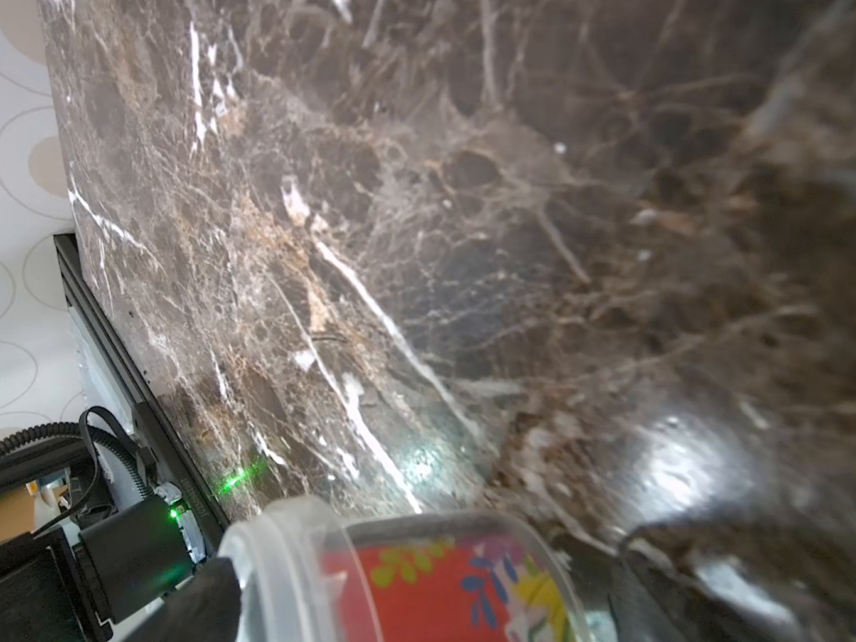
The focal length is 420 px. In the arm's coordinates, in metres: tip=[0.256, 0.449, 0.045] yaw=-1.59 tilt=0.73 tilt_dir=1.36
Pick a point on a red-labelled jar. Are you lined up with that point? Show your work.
Red-labelled jar: pixel (432, 628)
Spot straight below the gripper: (428, 576)
Offset right in the picture ~ 0.010 m
Offset up in the picture ~ 0.003 m
Picture right, in the arm's axes = (cos(yaw), sin(yaw)) = (cos(-1.59), sin(-1.59)) = (-0.019, -1.000)
Picture up, in the arm's axes = (-sin(yaw), cos(yaw)) = (1.000, -0.019)
Move = offset right * picture right + offset up * picture up = 0.010 * (-0.019, -1.000) + 0.003 * (1.000, -0.019) = (0.003, -0.010) m
Target = tip + move = (0.256, 0.449) + (0.003, -0.010) = (0.259, 0.439) m
Distance to move = sqrt(0.003**2 + (-0.010)**2) = 0.010 m
Lined up (within 0.02 m)? 0.010 < 0.02, so yes
